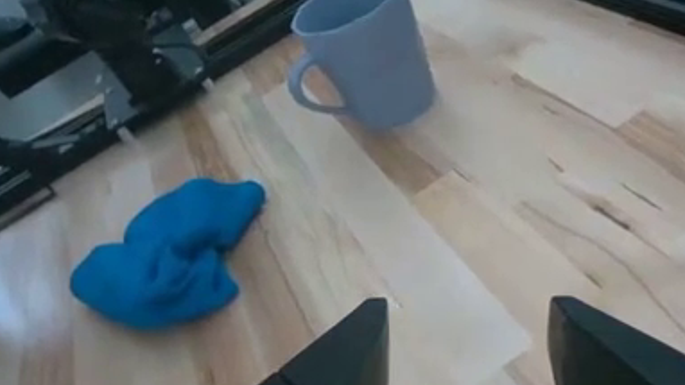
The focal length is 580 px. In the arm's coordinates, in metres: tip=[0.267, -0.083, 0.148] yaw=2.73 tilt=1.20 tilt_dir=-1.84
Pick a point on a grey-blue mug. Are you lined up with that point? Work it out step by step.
Grey-blue mug: pixel (368, 20)
Where the gripper would land if lowered vertically: below the image
Error right in the image ≈ -0.069 m
Error up in the image ≈ 0.317 m
Image right, in the arm's axes = (cos(yaw), sin(yaw)) = (cos(2.73), sin(2.73)) = (-0.916, 0.400)
Image up, in the arm's axes = (-sin(yaw), cos(yaw)) = (-0.400, -0.916)
Move = error right × image right + error up × image up = -0.069 × (-0.916, 0.400) + 0.317 × (-0.400, -0.916) = (-0.064, -0.318) m
Target = tip + move = (0.267, -0.083) + (-0.064, -0.318) = (0.203, -0.401) m
Length of the move = √((-0.064)² + (-0.318)²) = 0.324 m
Lined up (within 0.02 m)? 0.324 ≥ 0.02, so no
